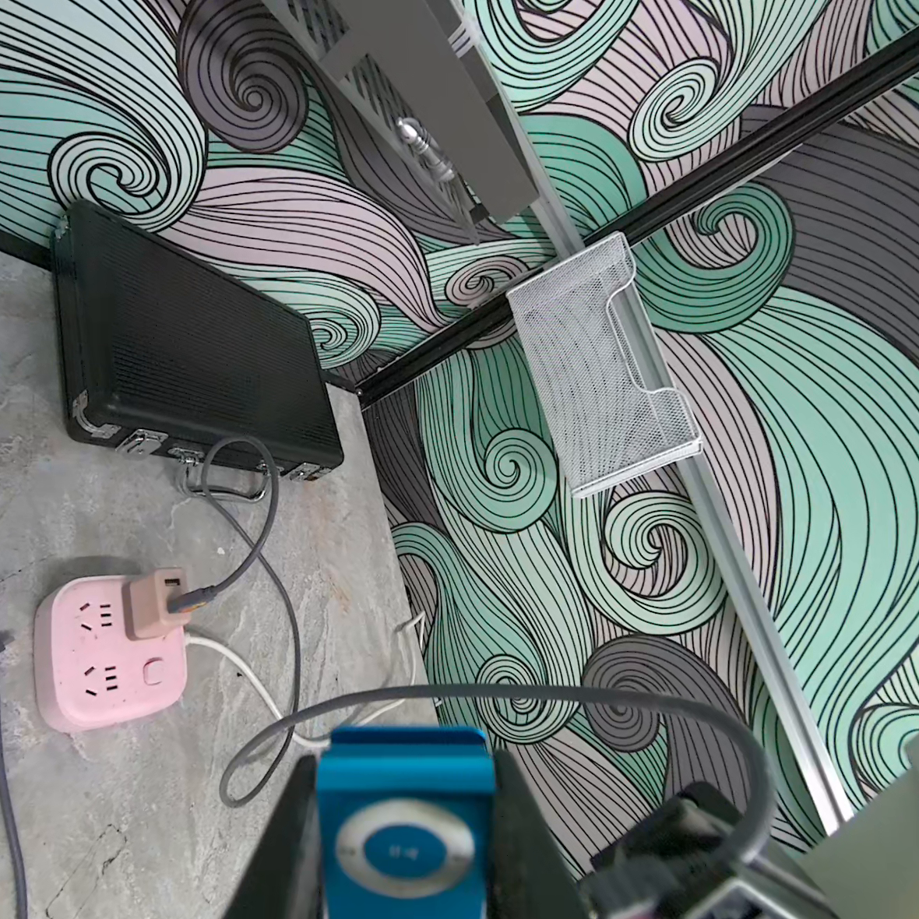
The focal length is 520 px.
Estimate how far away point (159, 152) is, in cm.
46.8
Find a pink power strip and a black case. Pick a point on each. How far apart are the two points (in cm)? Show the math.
Pink power strip: pixel (105, 677), depth ≈ 36.9 cm
Black case: pixel (188, 360), depth ≈ 49.4 cm
Gap in the image plane ≈ 23.5 cm
Depth gap = 49.4 - 36.9 = 12.5 cm
Total distance = √(gap in the image plane² + depth gap²) = √(23.5² + 12.5²) = 26.6 cm
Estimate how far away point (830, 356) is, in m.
0.58
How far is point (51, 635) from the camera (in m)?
0.35
